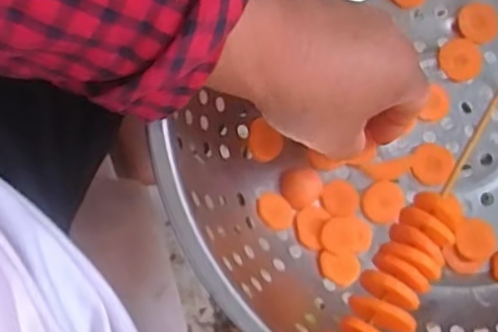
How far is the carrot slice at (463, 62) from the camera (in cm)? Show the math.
Endpoints: (437, 59), (483, 59)
True size ≈ 2.9 cm
Size in the image = 483 − 437 = 46 px
Focal length ≈ 660 px
Distance from the camera = focal length × true size ÷ size in the image = 660 × 2.9 ÷ 46 = 41.6 cm
